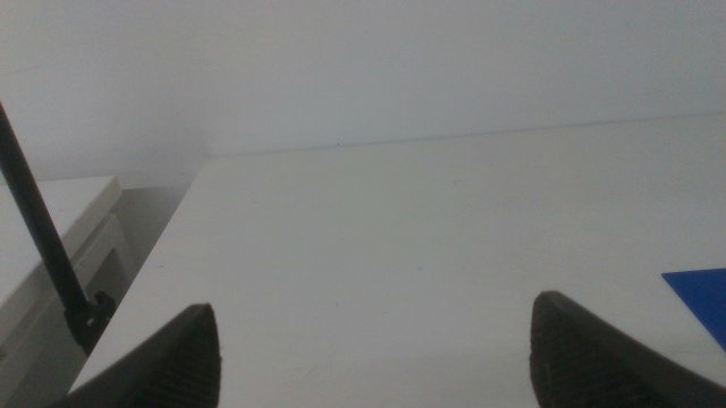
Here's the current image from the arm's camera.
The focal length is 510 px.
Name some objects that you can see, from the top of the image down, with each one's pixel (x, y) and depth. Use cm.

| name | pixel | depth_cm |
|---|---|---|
| black metal pole | [16, 171] | 39.6 |
| white cabinet | [39, 356] | 45.0 |

